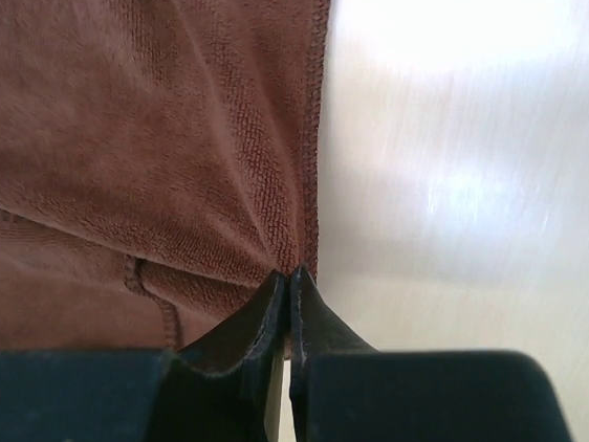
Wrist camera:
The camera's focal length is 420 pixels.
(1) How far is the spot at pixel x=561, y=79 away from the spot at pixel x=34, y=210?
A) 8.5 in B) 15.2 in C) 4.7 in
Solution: A
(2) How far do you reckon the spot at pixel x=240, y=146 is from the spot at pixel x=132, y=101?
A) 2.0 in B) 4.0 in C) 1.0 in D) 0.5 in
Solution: A
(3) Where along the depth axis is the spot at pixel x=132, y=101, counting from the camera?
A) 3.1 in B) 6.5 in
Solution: B
